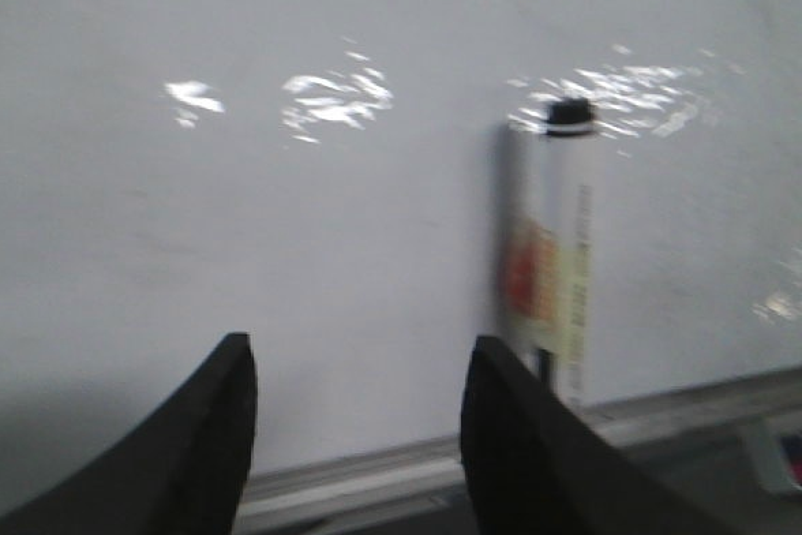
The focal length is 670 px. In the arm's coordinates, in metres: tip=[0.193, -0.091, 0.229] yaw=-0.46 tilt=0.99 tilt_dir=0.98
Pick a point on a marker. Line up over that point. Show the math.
Marker: at (559, 246)
Spot straight below the gripper: (265, 522)
Gap right in the picture ≈ 0.087 m
Gap up in the picture ≈ 0.082 m
Picture right, in the arm's axes = (cos(yaw), sin(yaw)) = (cos(-0.46), sin(-0.46)) = (0.896, -0.444)
Picture up, in the arm's axes = (-sin(yaw), cos(yaw)) = (0.444, 0.896)
Move = gap right × picture right + gap up × picture up = 0.087 × (0.896, -0.444) + 0.082 × (0.444, 0.896) = (0.114, 0.035) m
Goal = tip + move = (0.193, -0.091) + (0.114, 0.035) = (0.307, -0.056) m
Distance to move = √(0.114² + 0.035²) = 0.119 m
Lined up to begin with (within 0.02 m)? 0.119 ≥ 0.02, so no
